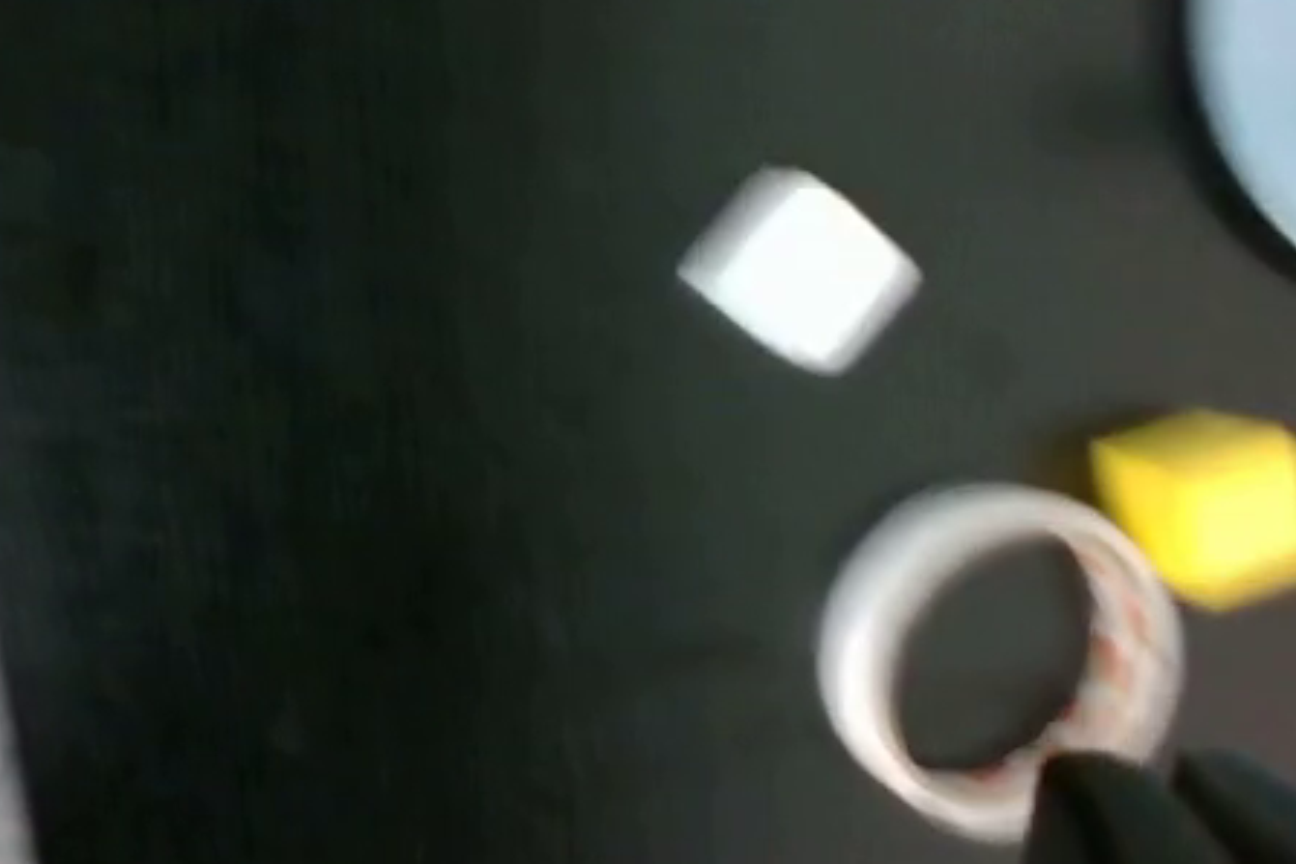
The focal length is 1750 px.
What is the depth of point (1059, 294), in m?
0.484
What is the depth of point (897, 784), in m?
0.482
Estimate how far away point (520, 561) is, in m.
0.453
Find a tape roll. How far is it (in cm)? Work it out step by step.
Location: (1120, 708)
Endpoints: (844, 743), (1144, 557)
Apparent size = sqrt((1144 - 844)**2 + (743 - 557)**2) = 353 px
Real size ~ 9.8 cm
Depth = focal length * real size / apparent size = 1750 * 9.8 / 353 = 48.6 cm
